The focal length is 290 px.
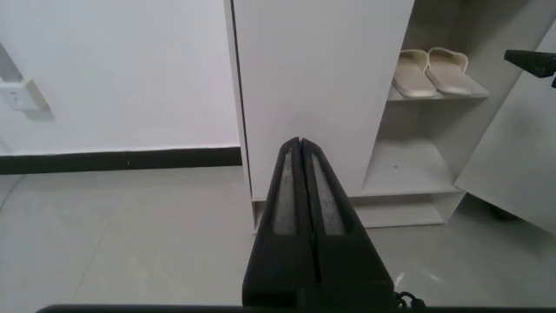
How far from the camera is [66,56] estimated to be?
0.729 m

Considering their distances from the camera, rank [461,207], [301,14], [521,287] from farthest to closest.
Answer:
[461,207] > [521,287] > [301,14]

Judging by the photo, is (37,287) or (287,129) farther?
(37,287)

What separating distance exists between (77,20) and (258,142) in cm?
54.9

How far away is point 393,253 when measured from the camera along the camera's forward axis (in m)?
0.751

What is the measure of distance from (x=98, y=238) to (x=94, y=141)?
0.318 metres

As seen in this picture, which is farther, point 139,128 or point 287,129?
point 139,128

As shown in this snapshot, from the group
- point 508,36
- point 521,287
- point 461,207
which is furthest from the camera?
point 461,207

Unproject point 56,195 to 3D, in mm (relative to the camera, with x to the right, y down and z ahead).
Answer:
(-694, 112, 890)

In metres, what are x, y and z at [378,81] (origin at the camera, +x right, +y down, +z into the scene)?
(0.183, -0.139, 0.496)

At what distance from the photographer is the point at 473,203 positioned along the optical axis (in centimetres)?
85.8

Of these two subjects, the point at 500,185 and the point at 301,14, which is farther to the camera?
the point at 500,185

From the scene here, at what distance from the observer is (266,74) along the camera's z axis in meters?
0.474

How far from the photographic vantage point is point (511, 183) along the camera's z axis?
2.008ft

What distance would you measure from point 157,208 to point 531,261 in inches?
41.32

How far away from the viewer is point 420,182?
72.1cm

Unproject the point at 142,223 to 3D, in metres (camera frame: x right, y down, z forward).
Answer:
(-0.385, 0.185, 0.814)

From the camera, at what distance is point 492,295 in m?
0.669

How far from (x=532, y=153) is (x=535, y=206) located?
13.5 centimetres

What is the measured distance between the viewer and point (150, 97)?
816mm

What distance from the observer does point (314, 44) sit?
447 millimetres

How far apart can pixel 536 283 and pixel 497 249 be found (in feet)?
0.339

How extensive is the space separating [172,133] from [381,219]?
0.690m
